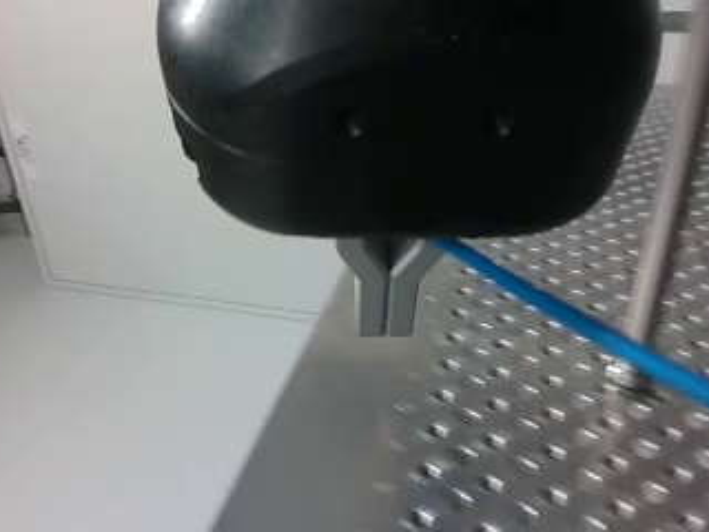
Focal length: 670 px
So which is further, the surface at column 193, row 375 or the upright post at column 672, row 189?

The surface at column 193, row 375.

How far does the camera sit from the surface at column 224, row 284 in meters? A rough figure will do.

1.5 m.

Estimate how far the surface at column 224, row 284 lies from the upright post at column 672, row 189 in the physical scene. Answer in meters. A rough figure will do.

1.3 m.

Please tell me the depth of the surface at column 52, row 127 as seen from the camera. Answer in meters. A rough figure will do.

1.4 m.

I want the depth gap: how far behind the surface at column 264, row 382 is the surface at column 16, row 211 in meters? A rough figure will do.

0.5 m.

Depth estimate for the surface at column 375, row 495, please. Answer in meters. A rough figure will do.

0.2 m.

